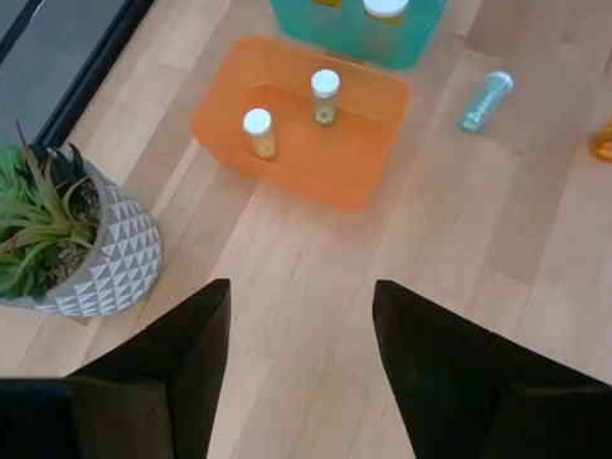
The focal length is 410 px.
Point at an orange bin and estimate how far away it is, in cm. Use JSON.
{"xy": [305, 121], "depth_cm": 45.9}
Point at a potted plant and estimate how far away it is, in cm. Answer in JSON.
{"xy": [45, 236], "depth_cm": 29.1}
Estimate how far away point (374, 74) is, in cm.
39.0
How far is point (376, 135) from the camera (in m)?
0.44
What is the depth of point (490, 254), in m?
0.39
